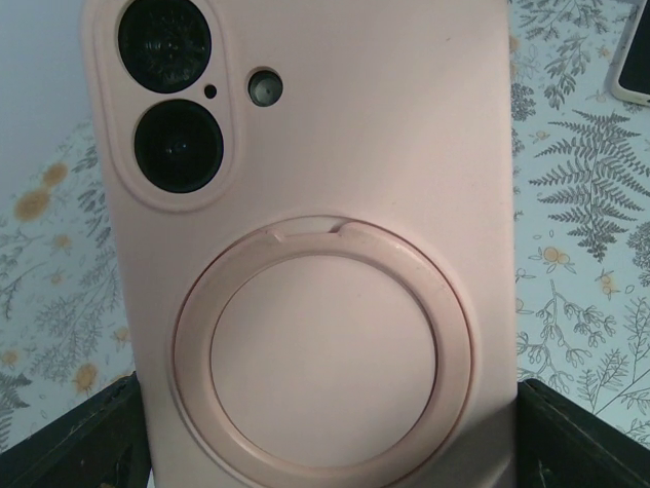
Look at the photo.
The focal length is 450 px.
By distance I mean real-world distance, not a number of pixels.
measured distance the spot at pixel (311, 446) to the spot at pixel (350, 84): 6.7 cm.
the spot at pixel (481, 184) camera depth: 7.9 cm.
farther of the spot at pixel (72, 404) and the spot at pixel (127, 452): The spot at pixel (72, 404).
